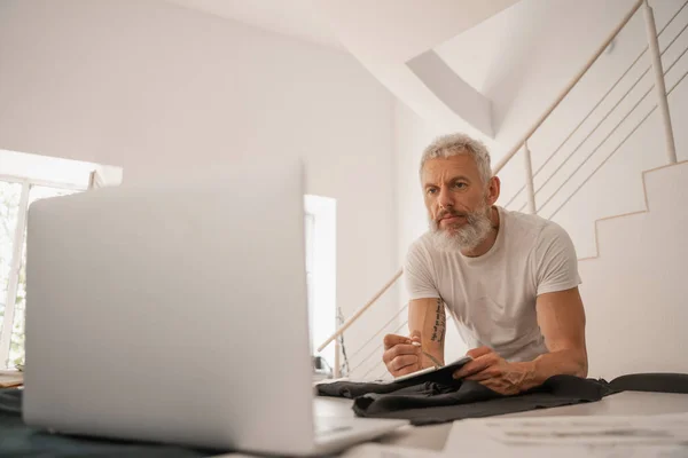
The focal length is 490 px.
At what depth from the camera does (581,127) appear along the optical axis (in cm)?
309

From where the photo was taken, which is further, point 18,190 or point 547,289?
point 18,190

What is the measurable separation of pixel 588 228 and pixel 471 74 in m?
1.78

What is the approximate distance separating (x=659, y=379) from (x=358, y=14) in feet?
7.84

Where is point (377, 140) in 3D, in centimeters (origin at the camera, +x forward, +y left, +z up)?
(501, -34, 90)

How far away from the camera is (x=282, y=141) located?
4.48 m

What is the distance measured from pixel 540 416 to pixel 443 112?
312 cm

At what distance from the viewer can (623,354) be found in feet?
6.29

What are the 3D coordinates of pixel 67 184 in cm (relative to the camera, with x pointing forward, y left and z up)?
(415, 233, 37)

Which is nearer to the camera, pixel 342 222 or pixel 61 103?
pixel 61 103

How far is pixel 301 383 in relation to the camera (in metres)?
0.46

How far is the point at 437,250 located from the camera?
1.65 m

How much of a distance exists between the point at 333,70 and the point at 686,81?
3163 millimetres

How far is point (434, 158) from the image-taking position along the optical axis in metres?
1.67

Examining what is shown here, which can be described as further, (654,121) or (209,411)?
(654,121)

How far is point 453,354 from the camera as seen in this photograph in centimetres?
395

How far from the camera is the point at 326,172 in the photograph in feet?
15.2

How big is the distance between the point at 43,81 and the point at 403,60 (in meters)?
2.63

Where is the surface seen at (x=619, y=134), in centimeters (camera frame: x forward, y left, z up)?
(284, -158, 54)

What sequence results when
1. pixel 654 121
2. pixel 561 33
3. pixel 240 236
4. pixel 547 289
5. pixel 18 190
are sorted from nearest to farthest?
pixel 240 236, pixel 547 289, pixel 654 121, pixel 561 33, pixel 18 190

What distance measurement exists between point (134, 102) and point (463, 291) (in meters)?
3.34

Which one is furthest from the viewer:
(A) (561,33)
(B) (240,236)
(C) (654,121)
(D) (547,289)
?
(A) (561,33)

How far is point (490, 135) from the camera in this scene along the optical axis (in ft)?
12.4
